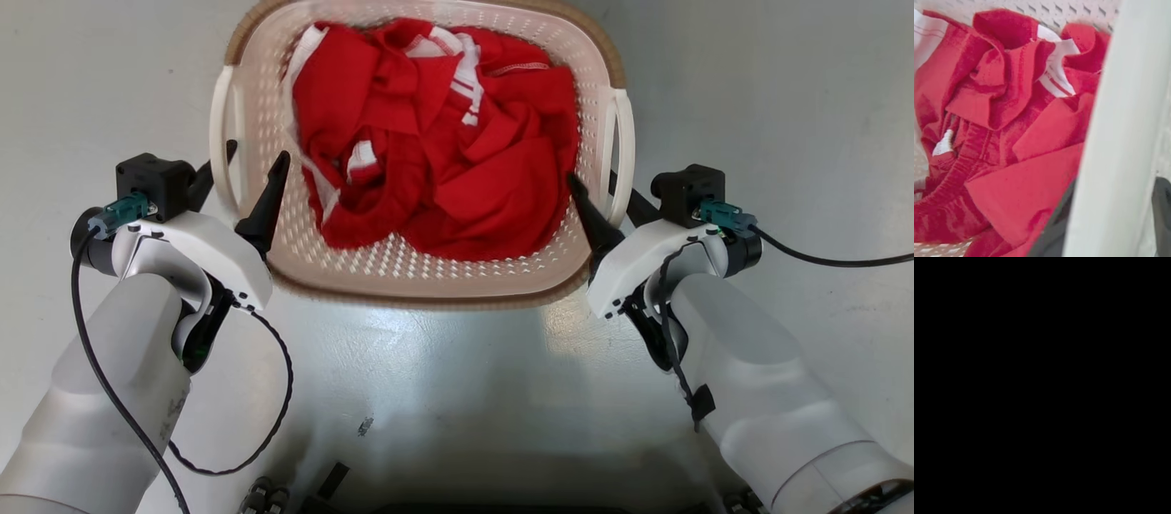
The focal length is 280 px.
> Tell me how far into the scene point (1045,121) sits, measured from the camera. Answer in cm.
18.3
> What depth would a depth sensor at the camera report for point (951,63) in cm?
27.1
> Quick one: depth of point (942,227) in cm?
26.2
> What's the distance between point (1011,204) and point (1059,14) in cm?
14.5
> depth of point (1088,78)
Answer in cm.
20.0
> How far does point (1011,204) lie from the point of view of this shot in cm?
18.1
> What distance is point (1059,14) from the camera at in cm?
22.6
